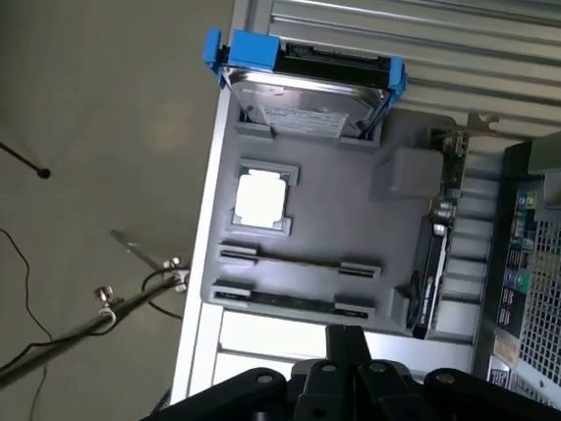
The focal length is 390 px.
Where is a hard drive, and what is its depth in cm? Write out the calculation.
Pixel: (298, 90)
Edge pixels: (216, 74), (391, 104)
Size in pixels = √((391 - 216)² + (104 - 74)²) = 178 px
Actual size ≈ 10.9 cm
Depth = focal length · actual size / size in pixels = 390 · 10.9 / 178 = 23.9 cm
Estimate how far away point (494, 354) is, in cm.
34.6
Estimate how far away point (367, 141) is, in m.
0.329
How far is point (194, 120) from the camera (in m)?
1.239
